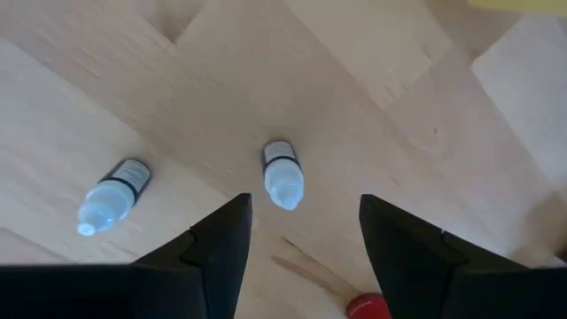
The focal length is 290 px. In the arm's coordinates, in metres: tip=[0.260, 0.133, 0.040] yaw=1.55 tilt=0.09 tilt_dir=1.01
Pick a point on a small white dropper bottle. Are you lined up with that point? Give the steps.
Small white dropper bottle: pixel (283, 174)
Spot straight below the gripper: (305, 190)
Gap right in the picture ≈ -0.009 m
Gap up in the picture ≈ 0.006 m
Picture right, in the arm's axes = (cos(yaw), sin(yaw)) = (cos(1.55), sin(1.55)) = (0.021, 1.000)
Picture up, in the arm's axes = (-sin(yaw), cos(yaw)) = (-1.000, 0.021)
Move = gap right × picture right + gap up × picture up = -0.009 × (0.021, 1.000) + 0.006 × (-1.000, 0.021) = (-0.006, -0.009) m
Goal = tip + move = (0.260, 0.133) + (-0.006, -0.009) = (0.254, 0.124) m
Length of the move = √((-0.006)² + (-0.009)²) = 0.011 m
Lined up (within 0.02 m)? 0.011 < 0.02, so yes
